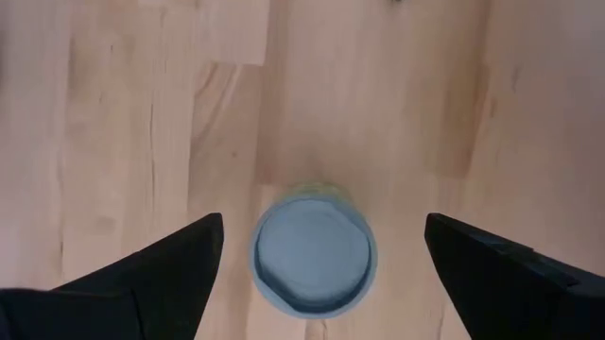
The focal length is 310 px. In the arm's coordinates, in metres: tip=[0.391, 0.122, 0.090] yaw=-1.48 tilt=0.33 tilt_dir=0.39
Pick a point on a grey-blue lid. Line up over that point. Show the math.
Grey-blue lid: at (314, 246)
Where the gripper would land: (330, 205)
Offset right in the image ≈ -0.009 m
Offset up in the image ≈ -0.021 m
Image right, in the arm's axes = (cos(yaw), sin(yaw)) = (cos(-1.48), sin(-1.48)) = (0.091, -0.996)
Image up, in the arm's axes = (-sin(yaw), cos(yaw)) = (0.996, 0.091)
Move = offset right · image right + offset up · image up = -0.009 · (0.091, -0.996) + (-0.021) · (0.996, 0.091) = (-0.022, 0.007) m
New position = tip + move = (0.391, 0.122) + (-0.022, 0.007) = (0.369, 0.129) m
Length of the move = √((-0.022)² + 0.007²) = 0.023 m
Lined up before the move (within 0.02 m)? 0.023 ≥ 0.02, so no
